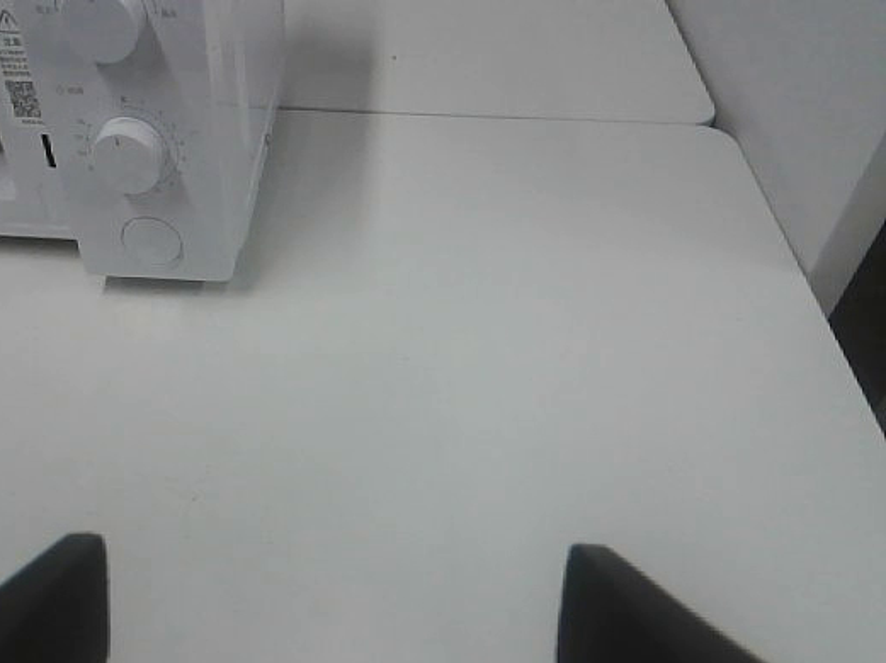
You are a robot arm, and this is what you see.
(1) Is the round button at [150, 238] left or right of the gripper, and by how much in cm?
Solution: 10.5 left
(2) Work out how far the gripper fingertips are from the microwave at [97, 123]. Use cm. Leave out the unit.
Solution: 39.2
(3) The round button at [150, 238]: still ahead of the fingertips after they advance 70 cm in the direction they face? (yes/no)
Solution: no
